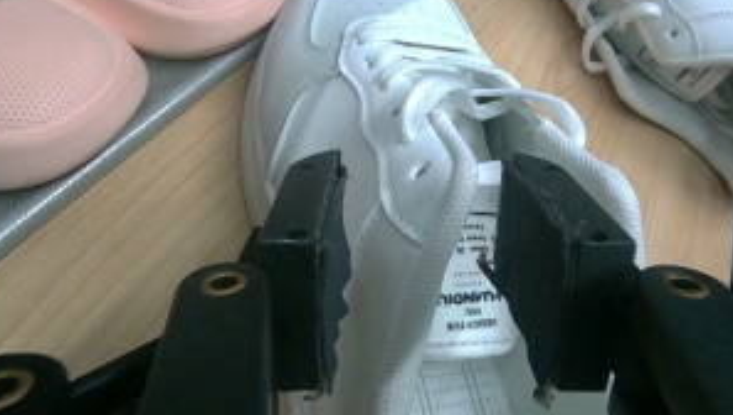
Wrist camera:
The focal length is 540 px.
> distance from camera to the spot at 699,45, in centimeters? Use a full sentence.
The camera is separated from the spot at 699,45 by 29 cm.
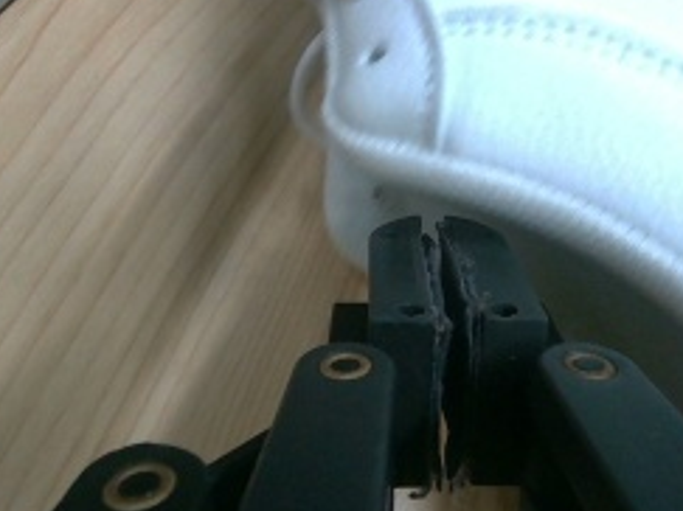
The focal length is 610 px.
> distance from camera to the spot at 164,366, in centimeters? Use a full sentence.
The camera is separated from the spot at 164,366 by 13 cm.
